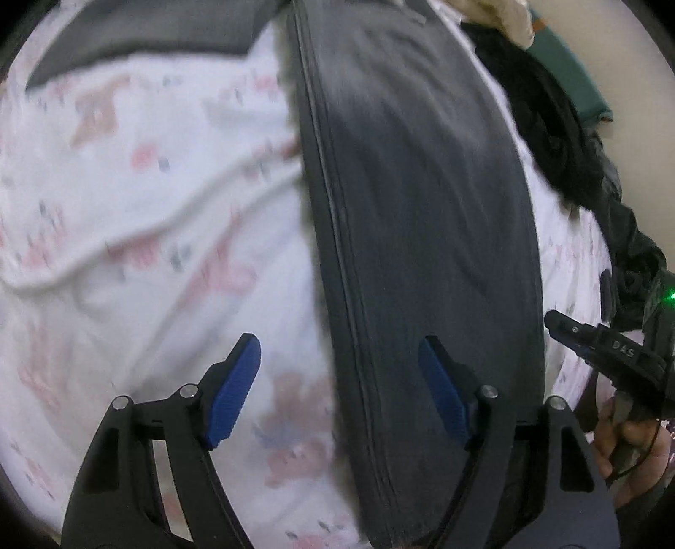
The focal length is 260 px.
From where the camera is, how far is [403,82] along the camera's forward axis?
179 mm

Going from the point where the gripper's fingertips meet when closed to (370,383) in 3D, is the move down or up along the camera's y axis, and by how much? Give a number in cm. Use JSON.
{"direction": "down", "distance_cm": 3.1}

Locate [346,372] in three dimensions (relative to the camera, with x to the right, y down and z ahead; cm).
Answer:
(0.5, 5.9, 14.3)

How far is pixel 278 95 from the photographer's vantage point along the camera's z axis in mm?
157

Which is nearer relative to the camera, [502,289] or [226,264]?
[226,264]

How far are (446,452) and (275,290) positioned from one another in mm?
178

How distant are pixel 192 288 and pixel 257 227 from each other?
0.05 m

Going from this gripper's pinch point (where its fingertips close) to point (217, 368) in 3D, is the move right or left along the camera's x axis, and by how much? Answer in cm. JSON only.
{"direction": "left", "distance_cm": 4.4}

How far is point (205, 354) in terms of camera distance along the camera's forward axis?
119 mm

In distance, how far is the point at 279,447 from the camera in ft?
0.41

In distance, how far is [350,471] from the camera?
0.14 meters

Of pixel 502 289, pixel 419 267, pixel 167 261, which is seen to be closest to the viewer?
pixel 167 261

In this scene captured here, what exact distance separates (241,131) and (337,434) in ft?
0.66

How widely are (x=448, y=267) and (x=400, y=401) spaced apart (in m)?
0.10

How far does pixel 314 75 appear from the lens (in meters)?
0.16

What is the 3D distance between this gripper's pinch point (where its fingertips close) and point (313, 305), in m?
0.03

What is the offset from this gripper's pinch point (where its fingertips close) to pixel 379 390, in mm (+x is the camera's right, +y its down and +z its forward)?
(25, 37, 13)

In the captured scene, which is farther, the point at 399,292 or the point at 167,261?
the point at 399,292

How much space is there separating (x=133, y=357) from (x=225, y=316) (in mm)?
61

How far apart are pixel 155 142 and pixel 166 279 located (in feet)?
0.30

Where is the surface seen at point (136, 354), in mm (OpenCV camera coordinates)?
(-108, 44, 102)

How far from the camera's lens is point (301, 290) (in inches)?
5.76

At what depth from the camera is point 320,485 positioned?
12.6 cm

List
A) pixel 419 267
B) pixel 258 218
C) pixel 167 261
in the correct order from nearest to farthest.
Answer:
1. pixel 167 261
2. pixel 258 218
3. pixel 419 267

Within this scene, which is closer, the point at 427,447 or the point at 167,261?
the point at 167,261

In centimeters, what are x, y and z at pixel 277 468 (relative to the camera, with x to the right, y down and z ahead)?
(-3.6, 11.8, 12.0)

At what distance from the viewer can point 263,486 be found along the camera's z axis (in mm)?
114
